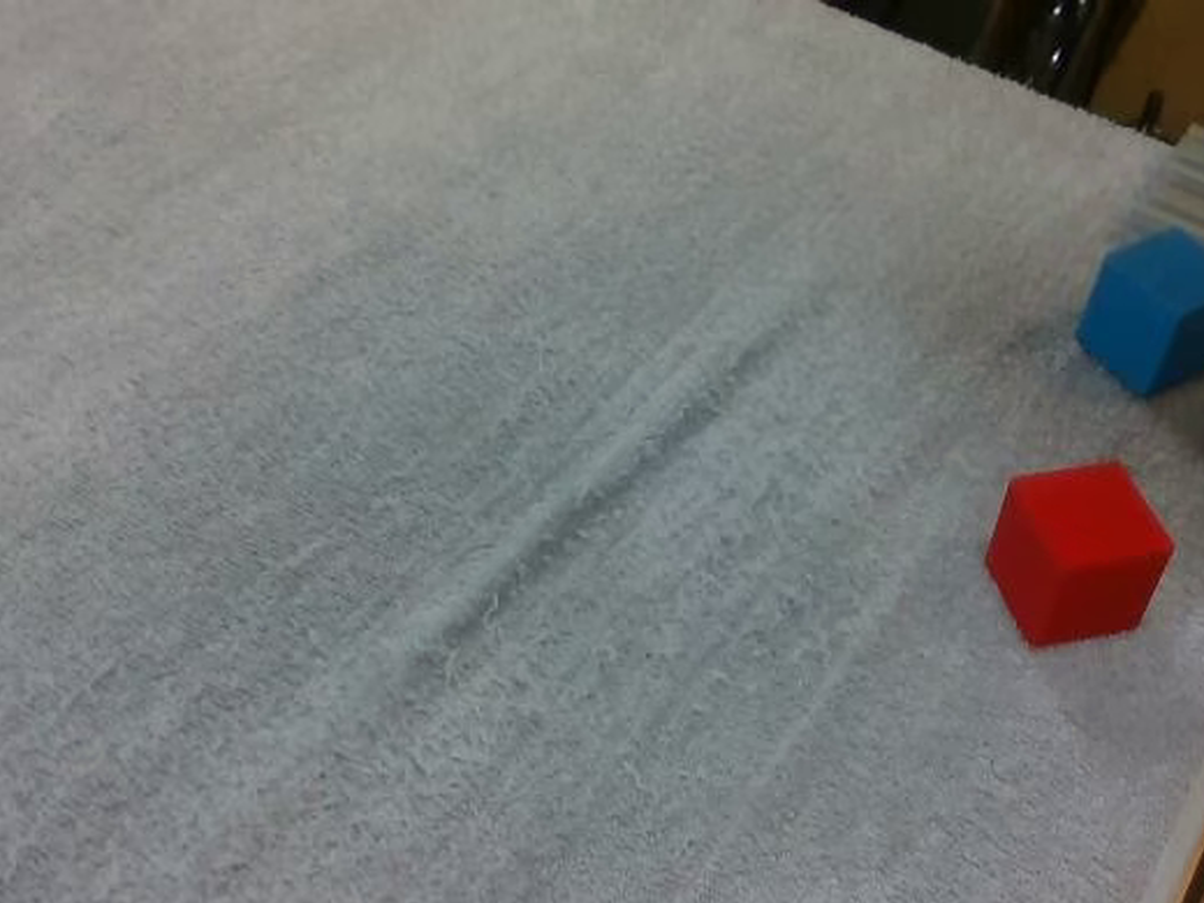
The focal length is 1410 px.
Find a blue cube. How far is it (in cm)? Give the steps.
Pixel: (1163, 311)
Opposite edges: (1122, 385), (1196, 238)
Span in the image = sqrt((1196 - 1122)**2 + (385 - 238)**2) = 165 px
Actual span ~ 6.3 cm
Depth = focal length * actual span / span in the image = 1410 * 6.3 / 165 = 53.8 cm
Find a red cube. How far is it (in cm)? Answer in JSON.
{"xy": [1080, 547], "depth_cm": 42.8}
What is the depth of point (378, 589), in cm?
43.1
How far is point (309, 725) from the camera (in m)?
0.400
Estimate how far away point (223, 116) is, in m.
0.562
